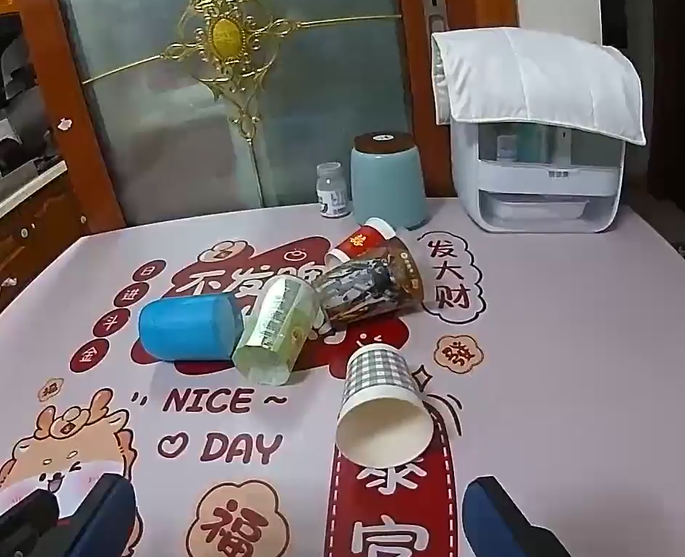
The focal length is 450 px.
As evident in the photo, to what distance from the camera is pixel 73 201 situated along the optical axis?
1820 mm

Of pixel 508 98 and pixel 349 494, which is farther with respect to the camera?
pixel 508 98

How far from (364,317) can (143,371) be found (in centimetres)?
25.7

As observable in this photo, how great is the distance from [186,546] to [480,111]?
22.37 inches

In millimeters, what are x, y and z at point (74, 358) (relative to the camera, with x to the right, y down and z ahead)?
(-343, 91, 494)

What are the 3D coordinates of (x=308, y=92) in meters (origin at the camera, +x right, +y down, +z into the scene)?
(-0.053, -0.337, 0.757)

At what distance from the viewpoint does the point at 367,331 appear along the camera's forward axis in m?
0.480

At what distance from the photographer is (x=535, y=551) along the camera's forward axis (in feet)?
0.249

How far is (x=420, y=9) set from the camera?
64.2cm

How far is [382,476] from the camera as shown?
0.322 m

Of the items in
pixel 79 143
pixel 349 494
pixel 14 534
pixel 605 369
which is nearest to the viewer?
pixel 14 534

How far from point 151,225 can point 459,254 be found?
59.5 cm

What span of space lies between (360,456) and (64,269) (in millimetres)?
705

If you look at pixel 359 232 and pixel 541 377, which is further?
pixel 359 232

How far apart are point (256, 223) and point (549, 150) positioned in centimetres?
49.0

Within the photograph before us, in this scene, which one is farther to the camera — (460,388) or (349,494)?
(460,388)

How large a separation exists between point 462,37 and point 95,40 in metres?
0.655

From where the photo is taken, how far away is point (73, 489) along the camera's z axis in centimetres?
32.1

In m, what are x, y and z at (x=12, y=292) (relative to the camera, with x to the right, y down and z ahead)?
(-1.254, -0.006, 1.379)

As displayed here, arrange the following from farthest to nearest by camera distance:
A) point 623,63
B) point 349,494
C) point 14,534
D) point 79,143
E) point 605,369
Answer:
1. point 79,143
2. point 623,63
3. point 605,369
4. point 349,494
5. point 14,534

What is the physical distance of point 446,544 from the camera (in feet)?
0.875

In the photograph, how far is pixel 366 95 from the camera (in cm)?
75.5

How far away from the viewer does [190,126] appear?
31.21 inches
